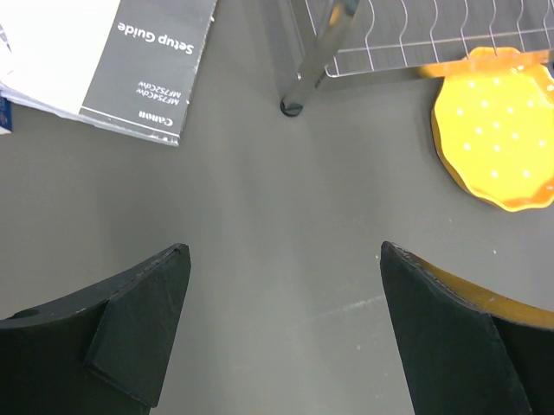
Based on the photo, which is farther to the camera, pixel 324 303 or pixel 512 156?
pixel 512 156

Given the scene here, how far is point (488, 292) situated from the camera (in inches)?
3.53

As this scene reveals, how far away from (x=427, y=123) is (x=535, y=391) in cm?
37.6

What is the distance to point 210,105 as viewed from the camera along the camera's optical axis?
339 millimetres

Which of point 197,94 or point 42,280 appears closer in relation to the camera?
point 42,280

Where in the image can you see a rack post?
(320,56)

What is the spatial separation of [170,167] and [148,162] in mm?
21

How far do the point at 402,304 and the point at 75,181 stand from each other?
0.299 meters

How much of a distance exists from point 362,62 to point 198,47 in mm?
161

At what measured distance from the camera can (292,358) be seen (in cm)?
32.3

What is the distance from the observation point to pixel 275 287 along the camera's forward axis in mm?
328

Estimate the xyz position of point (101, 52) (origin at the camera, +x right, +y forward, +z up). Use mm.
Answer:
(-166, 310, 144)

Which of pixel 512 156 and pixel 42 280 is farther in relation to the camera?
pixel 512 156

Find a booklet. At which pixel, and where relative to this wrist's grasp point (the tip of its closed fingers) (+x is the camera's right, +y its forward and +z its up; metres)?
(105,60), offset (-0.164, 0.160, 0.155)

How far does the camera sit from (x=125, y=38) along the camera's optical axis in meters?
0.317

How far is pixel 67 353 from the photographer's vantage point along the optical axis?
6.7cm

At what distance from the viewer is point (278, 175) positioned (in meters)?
0.344

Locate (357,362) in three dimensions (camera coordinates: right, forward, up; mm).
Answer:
(76, 335, -154)

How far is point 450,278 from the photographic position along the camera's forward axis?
9.9cm
